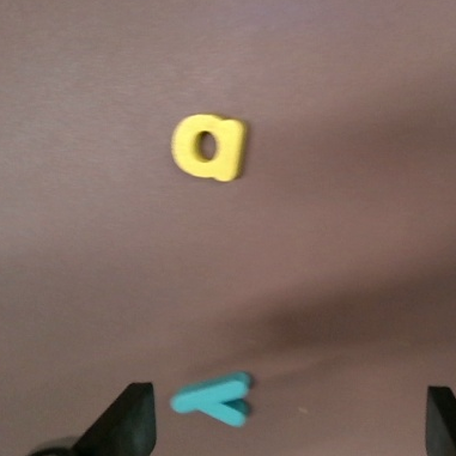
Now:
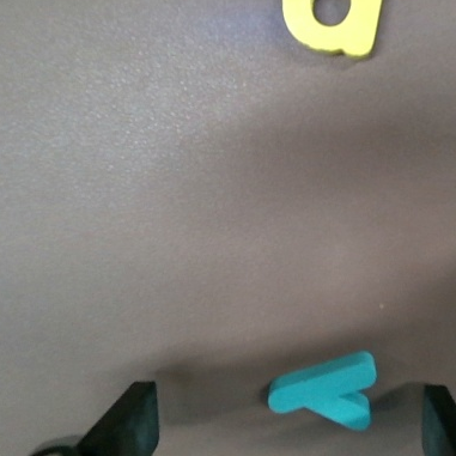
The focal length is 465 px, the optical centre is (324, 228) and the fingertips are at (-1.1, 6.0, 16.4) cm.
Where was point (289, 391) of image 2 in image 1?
[187, 398]
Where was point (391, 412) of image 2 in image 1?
[261, 414]
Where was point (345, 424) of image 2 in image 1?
[226, 422]
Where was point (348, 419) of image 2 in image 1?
[228, 419]
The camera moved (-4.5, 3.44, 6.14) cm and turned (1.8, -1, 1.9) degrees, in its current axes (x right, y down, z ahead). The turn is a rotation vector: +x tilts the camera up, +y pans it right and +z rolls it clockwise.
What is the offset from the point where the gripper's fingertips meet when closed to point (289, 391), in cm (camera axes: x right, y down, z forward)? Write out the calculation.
Match in image 1: (187, 398)
Lens distortion: small
Corrected for the turn = (187, 398) rotated by (-1.8, 1, -1.9) degrees = (200, 418)
Shift in x = 200 - 289 = -89 px
Pixels from centre = 200 - 324 = -124 px
Depth = (focal length · move right - pixels from centre · move ahead) / shift = (465 · (-4.5) - (-124) · 6.14) / (-89) = (-2092.5 - (-761.36)) / (-89) = -1331.14 / (-89) = 15.0 cm
Right of the camera = (x - centre x) · depth / focal length = (289 - 324) · 15.0 / 465 = -1.1 cm
Down from the camera = (y - centre y) · depth / focal length = (391 - 228) · 15.0 / 465 = 5.3 cm
From the fingertips = (right, down, depth) - fingertips = (-1.1, 5.3, 15.0) - (-1.1, 6.0, 16.4) = (0.0, -0.7, -1.4) cm
Between the fingers? yes
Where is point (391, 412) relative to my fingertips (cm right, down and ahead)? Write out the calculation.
Match in image 1: (261, 414)
Lens distortion: small
Corrected for the turn = (261, 414) rotated by (-1.8, 1, -1.9) degrees = (275, 433)
Shift in x = 275 - 391 = -116 px
Pixels from centre = 275 - 324 = -49 px
Depth = (focal length · move right - pixels from centre · move ahead) / shift = (465 · (-4.5) - (-49) · 6.14) / (-116) = (-2092.5 - (-300.86)) / (-116) = -1791.64 / (-116) = 15.4 cm
Right of the camera = (x - centre x) · depth / focal length = (391 - 324) · 15.4 / 465 = 2.2 cm
Down from the camera = (y - centre y) · depth / focal length = (412 - 228) · 15.4 / 465 = 6.1 cm
From the fingertips = (right, down, depth) - fingertips = (2.2, 6.1, 15.4) - (-1.1, 6.0, 16.4) = (3.3, 0.1, -1.0) cm
Between the fingers? maybe
